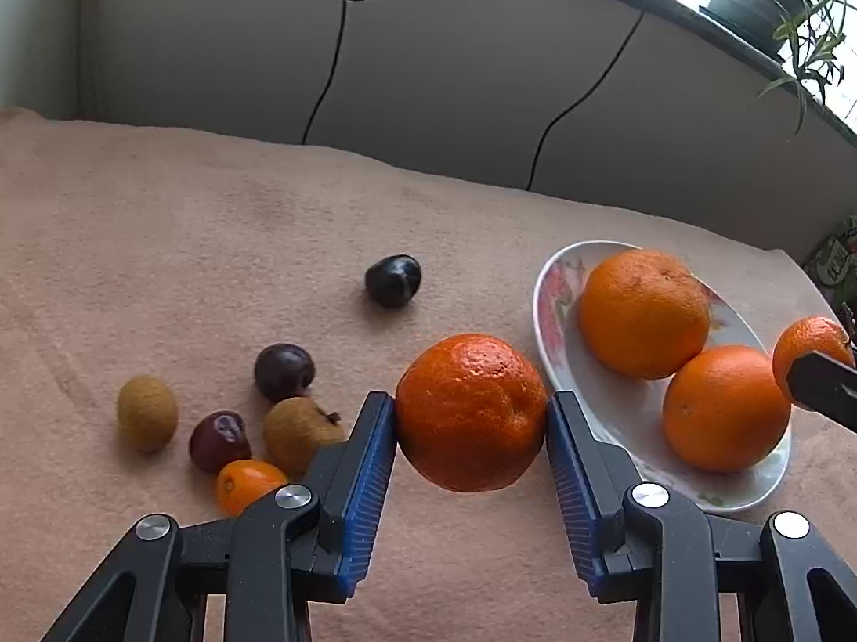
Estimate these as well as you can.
[request] The tangerine located at x=471, y=411 — how wide is it in reality?
[reply] 3.7 centimeters
[request] Guess how far the flowered plate located at x=560, y=286 is from the lens.
[reply] 25.7 centimeters
[request] Distance, the peach cloth located at x=90, y=247 to the flowered plate located at x=560, y=286?
[reply] 25.2 centimeters
[request] Which of these is closer to the viewer: the tangerine located at x=471, y=411 or the kumquat located at x=247, y=483?
[reply] the tangerine
[request] What is the direct line distance between the kumquat located at x=247, y=483 and the tangerine located at x=471, y=411?
[reply] 8.5 centimeters
